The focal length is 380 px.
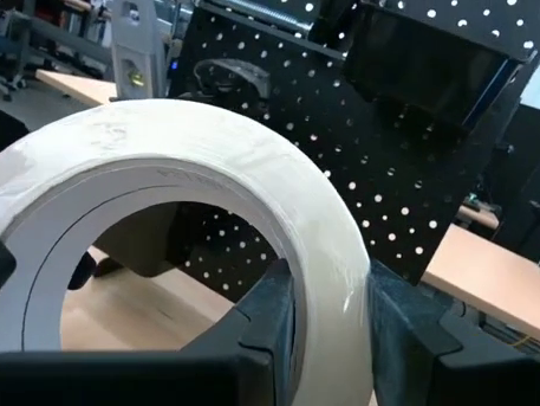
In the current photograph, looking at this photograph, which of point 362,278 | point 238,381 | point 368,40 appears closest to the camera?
point 238,381

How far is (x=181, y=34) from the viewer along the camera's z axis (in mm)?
388

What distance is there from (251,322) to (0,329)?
81 mm

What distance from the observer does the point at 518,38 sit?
0.913 feet

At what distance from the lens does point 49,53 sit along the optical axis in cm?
354.9

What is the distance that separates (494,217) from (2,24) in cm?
405.6

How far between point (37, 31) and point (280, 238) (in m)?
4.217

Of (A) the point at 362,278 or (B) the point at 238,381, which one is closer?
(B) the point at 238,381

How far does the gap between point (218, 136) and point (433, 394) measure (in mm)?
77

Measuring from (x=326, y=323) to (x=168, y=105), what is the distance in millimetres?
72

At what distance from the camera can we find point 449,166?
30.6 cm

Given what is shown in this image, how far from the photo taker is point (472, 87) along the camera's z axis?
194mm

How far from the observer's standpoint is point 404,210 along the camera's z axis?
0.325 m

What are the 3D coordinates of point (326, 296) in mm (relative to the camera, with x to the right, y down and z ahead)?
(14, 23, 91)

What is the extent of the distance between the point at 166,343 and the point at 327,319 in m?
0.298

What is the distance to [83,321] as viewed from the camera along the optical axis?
340 millimetres

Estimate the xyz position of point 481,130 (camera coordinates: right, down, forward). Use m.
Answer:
(0.168, -0.057, 0.294)

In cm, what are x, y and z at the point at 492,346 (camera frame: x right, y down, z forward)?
(3.5, 2.3, 5.8)

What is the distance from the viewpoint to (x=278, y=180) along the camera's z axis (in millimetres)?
98

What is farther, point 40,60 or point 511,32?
point 40,60

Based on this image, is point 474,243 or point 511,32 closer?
point 511,32

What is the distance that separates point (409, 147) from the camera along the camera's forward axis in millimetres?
318

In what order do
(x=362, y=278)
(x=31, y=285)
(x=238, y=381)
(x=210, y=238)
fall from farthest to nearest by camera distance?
(x=210, y=238)
(x=31, y=285)
(x=362, y=278)
(x=238, y=381)
